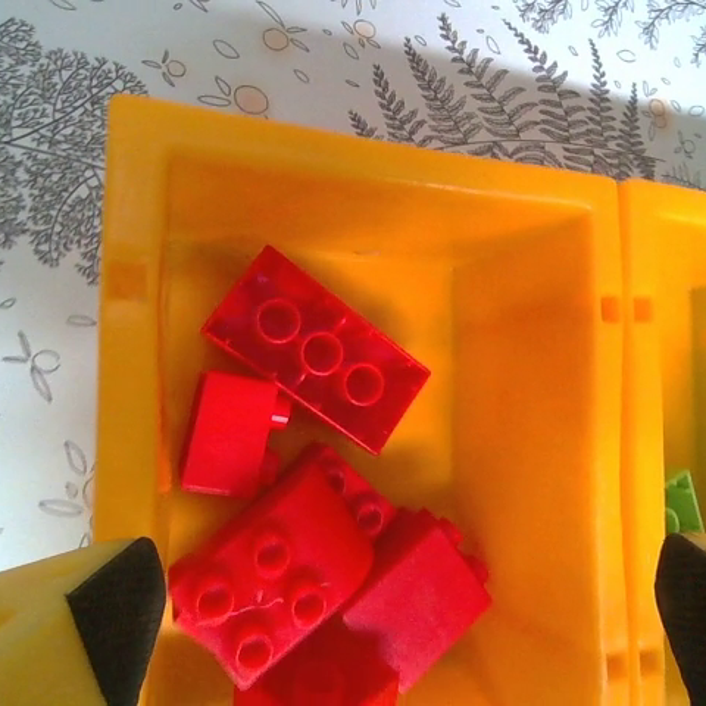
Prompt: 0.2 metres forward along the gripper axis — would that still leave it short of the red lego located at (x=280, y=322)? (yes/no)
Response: no

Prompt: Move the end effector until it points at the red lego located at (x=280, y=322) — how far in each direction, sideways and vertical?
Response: left by 0.035 metres, up by 0.010 metres

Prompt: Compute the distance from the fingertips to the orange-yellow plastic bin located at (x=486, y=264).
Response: roughly 0.118 metres

